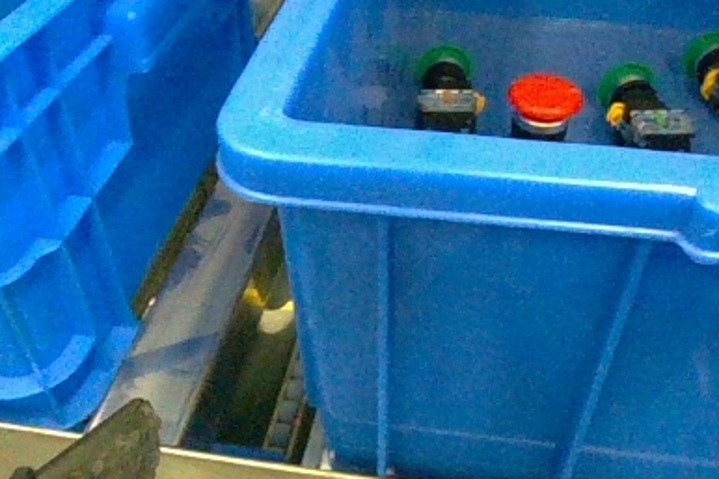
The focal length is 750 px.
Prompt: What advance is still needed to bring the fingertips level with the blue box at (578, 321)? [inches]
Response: Around 3.9 inches.

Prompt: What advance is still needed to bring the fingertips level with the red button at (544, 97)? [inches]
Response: Around 12.7 inches.

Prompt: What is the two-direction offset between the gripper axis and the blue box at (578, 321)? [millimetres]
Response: 45 millimetres right, 50 millimetres down.

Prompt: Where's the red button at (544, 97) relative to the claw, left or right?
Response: Right.

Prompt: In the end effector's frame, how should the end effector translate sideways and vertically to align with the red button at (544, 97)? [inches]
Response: 3.0 inches right, 2.1 inches down.

